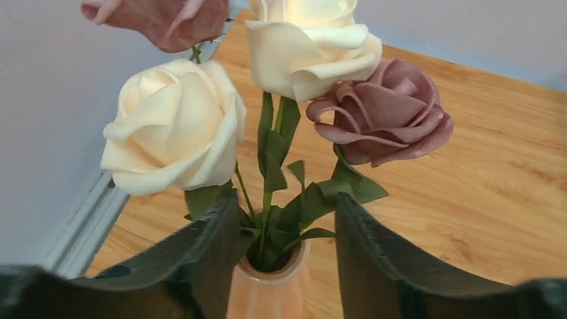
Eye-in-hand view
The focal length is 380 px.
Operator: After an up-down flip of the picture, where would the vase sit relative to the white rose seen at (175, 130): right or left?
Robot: right
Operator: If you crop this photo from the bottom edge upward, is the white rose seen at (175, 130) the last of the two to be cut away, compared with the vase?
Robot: yes
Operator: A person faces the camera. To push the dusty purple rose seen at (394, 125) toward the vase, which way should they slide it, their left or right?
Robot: right
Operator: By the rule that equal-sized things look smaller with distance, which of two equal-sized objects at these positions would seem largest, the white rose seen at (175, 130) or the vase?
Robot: the white rose
